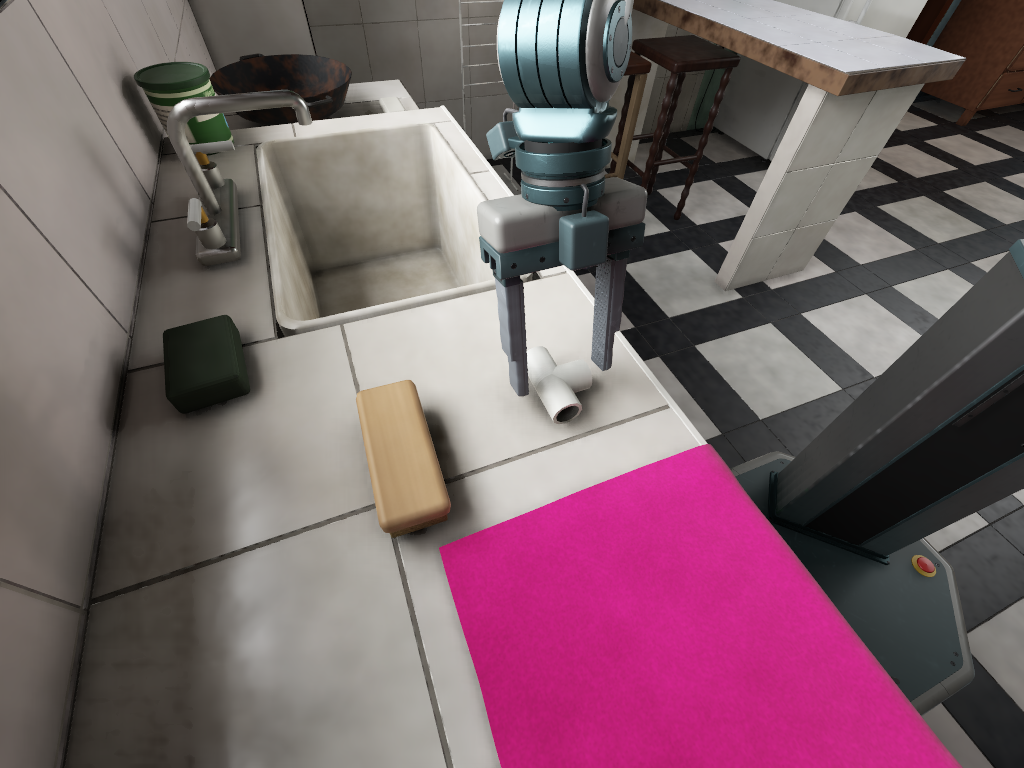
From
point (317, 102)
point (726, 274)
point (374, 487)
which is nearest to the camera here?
point (374, 487)

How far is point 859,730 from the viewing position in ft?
0.982

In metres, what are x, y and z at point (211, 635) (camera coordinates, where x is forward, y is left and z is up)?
(0.323, 0.215, -0.180)

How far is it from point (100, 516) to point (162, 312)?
25.7cm

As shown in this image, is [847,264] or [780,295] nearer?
[780,295]

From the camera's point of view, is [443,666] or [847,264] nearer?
[443,666]

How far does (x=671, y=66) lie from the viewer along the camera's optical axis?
1.747m

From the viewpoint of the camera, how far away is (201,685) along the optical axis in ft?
0.997

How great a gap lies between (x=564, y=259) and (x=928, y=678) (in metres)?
1.128

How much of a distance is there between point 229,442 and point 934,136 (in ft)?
15.299

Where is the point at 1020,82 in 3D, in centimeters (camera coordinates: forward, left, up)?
(320.5, -361.5, 214.3)

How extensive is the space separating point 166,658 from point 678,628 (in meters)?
0.364

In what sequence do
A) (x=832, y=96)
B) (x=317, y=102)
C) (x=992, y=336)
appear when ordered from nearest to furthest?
1. (x=992, y=336)
2. (x=317, y=102)
3. (x=832, y=96)

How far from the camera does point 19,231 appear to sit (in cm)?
37.4

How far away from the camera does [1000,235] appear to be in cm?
239.2

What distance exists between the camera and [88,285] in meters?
0.450

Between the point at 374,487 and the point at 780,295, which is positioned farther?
the point at 780,295

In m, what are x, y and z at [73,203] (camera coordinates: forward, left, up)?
(0.465, 0.453, 0.186)

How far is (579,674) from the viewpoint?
1.027ft

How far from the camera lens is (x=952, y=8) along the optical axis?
320.2 cm

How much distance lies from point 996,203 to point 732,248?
2.069 meters

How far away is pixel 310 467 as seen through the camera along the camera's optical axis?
0.409 metres

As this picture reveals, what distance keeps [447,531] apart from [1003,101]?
514.9 centimetres
